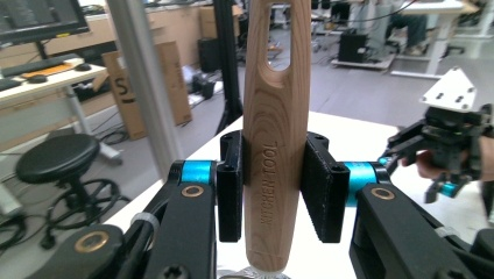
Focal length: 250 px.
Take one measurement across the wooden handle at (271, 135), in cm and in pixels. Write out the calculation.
Physical size ~ 2.4 cm
Endpoints: (244, 134), (306, 137)
Apparent size = sqrt((306 - 244)**2 + (137 - 134)**2) = 62 px
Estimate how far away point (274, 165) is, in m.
0.097
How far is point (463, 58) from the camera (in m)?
3.301
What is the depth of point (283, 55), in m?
3.742
